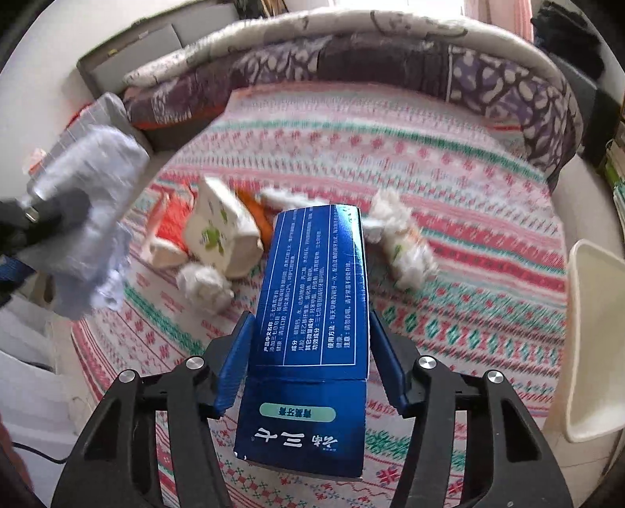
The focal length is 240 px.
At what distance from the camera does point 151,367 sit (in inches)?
7.52

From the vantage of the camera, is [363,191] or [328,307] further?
[363,191]

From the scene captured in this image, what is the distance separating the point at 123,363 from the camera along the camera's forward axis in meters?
0.197

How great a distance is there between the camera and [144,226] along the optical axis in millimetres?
302

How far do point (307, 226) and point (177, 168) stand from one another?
0.347m

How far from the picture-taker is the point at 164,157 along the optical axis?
3.363 ft

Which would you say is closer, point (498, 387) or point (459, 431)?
point (498, 387)

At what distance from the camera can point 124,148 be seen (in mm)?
94

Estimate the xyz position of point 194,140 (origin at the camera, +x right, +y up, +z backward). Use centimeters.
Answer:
(-23.2, 22.3, -40.1)

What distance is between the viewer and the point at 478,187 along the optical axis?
0.702 ft

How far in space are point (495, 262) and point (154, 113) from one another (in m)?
1.215

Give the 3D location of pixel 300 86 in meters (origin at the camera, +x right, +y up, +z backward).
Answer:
(-0.026, 0.353, -0.427)

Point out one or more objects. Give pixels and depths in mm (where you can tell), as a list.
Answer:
- cream bin (593, 334)
- blue toothpaste box (313, 314): 105 mm

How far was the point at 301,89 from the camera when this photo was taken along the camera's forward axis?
41.4 centimetres

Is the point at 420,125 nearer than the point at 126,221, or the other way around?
the point at 420,125

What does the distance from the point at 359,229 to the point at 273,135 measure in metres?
0.266

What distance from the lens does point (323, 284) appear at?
114mm

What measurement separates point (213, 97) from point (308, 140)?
1.663 feet
